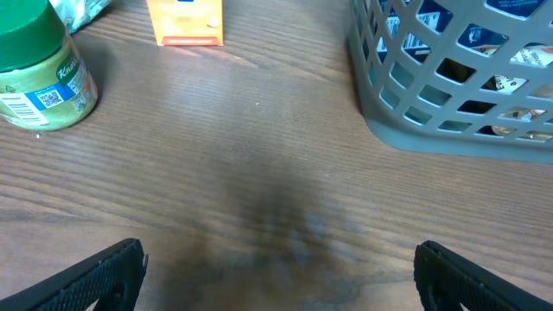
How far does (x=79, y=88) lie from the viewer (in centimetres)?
20.8

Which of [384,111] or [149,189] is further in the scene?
[384,111]

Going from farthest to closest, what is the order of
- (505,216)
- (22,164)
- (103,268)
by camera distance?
(505,216)
(22,164)
(103,268)

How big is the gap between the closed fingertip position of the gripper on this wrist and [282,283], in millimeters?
100

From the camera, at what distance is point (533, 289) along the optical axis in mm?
204

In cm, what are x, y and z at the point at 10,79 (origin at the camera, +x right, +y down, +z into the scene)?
(-16.7, -4.8, 17.3)

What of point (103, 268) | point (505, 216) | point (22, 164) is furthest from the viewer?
point (505, 216)

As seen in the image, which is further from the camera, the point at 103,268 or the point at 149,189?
the point at 149,189

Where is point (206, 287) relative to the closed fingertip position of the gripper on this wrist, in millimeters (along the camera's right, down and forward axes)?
(-44, 48, 79)

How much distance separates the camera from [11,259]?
0.17 meters

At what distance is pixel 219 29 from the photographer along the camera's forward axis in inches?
11.23

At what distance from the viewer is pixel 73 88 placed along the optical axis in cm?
20.3

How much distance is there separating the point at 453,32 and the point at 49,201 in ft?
0.91

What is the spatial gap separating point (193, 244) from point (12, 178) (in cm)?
13.6

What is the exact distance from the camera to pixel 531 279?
0.21m

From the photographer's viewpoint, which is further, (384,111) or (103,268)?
(384,111)

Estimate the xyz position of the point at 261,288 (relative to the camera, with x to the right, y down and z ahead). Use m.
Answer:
(-0.011, 0.085, 0.178)

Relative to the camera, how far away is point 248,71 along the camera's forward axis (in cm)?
28.6

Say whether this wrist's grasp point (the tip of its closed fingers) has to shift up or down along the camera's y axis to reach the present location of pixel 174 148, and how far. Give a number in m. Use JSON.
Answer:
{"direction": "up", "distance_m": 0.040}

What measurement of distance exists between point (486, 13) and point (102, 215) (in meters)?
0.26

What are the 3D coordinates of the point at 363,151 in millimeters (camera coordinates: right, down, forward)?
(75, -4, 251)

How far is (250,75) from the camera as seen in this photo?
0.28 m

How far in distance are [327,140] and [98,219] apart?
0.18 m

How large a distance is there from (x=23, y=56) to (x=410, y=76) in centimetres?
25.9

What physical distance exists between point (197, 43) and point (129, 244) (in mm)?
255

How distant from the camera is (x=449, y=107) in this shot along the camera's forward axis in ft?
0.70

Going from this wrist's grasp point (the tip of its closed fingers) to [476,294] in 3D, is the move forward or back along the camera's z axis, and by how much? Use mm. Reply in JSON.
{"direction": "back", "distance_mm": 29}
